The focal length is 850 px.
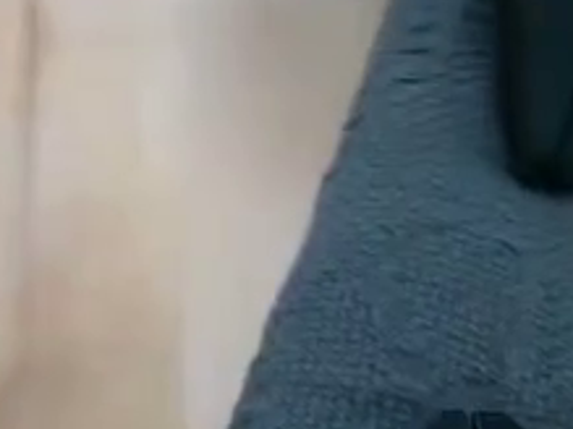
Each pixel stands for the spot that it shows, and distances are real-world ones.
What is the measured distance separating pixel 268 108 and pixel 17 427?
7.1cm

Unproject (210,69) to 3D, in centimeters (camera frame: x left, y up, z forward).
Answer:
(1.4, 2.7, 16.9)

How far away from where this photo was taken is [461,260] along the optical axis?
0.125 m

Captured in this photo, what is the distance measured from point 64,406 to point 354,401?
0.044 metres

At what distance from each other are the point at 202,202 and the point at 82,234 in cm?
2.0

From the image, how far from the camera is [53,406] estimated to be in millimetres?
127

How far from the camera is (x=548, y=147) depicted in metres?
0.134

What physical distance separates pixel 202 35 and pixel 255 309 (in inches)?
2.57

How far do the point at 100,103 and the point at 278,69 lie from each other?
3.3cm

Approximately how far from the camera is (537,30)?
0.453 ft

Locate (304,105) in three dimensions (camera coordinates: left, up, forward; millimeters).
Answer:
(-4, 20, 162)

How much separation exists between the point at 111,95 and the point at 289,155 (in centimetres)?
3.7

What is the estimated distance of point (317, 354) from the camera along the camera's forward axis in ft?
0.382

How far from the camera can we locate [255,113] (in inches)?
6.35

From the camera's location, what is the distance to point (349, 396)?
0.113 m

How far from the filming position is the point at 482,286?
123mm

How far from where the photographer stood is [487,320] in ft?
0.393

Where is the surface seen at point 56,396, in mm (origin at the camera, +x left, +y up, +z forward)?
(34, -27, 128)
